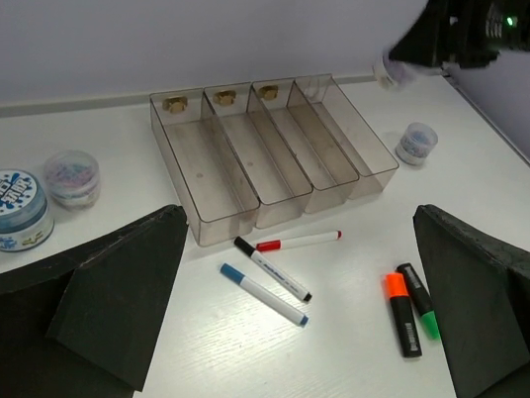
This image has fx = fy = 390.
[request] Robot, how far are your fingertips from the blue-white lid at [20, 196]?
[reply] 0.386 m.
